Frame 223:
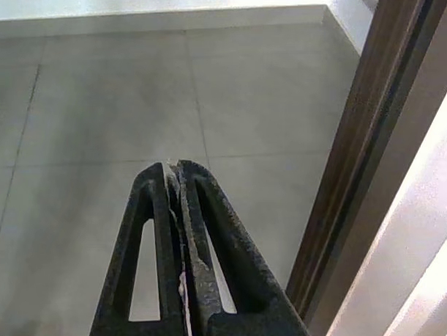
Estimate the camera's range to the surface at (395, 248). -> It's about 472 mm away.
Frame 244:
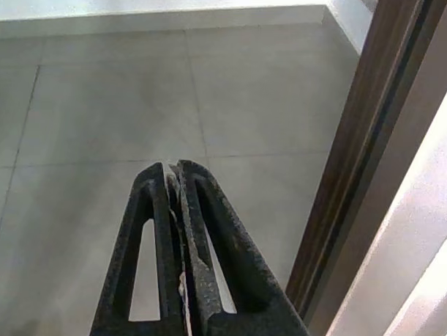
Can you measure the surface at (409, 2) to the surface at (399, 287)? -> Around 255 mm, point to point.
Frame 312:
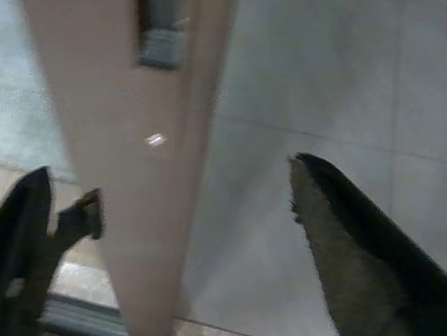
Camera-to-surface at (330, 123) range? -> 1442 mm from the camera.
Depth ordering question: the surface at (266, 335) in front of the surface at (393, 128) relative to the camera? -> yes
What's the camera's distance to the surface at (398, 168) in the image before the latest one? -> Close to 428 mm.
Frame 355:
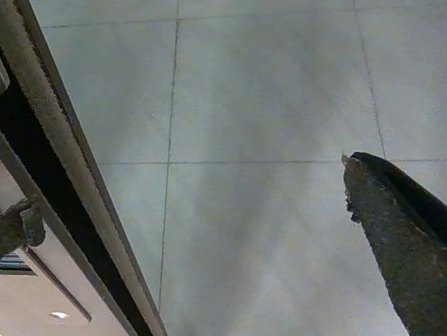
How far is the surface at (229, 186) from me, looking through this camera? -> Approximately 1336 mm.
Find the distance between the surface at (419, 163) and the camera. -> Its depth is about 1355 mm.
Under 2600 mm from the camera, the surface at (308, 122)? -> yes
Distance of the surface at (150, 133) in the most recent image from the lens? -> I'd say 1422 mm.
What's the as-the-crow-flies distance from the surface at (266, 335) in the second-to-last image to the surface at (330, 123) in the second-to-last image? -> Around 634 mm, point to point.
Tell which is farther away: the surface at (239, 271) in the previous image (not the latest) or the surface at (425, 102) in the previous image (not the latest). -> Farther: the surface at (425, 102) in the previous image (not the latest)
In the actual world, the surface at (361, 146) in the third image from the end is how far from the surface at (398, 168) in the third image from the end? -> 41 mm
